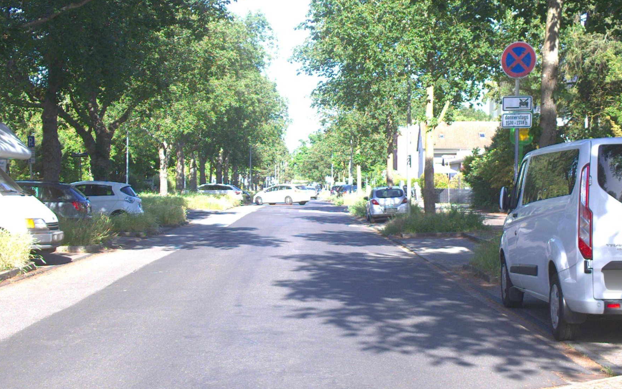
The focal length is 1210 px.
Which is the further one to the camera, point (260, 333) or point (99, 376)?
point (260, 333)

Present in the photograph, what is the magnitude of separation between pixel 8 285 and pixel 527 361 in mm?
9663

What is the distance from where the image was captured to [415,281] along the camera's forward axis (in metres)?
20.1

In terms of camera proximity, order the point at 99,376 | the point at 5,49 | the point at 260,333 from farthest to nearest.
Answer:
the point at 5,49 → the point at 260,333 → the point at 99,376

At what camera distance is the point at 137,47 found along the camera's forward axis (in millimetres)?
31283

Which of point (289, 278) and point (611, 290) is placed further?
point (289, 278)

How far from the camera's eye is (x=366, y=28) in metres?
36.3

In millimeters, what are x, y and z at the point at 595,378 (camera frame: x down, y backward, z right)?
(1558, -10290, 2423)

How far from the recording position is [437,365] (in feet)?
34.4

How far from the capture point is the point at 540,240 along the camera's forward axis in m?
13.3

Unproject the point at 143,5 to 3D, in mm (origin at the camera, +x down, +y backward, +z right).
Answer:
(-4399, -28251, -3928)

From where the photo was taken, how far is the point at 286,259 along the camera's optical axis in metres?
24.3

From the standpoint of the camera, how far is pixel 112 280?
19045mm

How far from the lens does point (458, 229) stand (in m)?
35.5

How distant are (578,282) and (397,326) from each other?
2.61 m

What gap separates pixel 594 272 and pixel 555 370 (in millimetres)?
1219

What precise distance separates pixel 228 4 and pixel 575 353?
17634mm

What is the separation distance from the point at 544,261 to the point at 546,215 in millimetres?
555

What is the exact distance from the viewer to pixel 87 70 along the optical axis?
37285 millimetres

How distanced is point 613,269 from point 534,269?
2660 mm

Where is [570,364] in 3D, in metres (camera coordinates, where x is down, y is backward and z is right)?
(1.53, -10.95, 2.35)

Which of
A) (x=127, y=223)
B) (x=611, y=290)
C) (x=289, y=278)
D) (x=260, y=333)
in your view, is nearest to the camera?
(x=611, y=290)
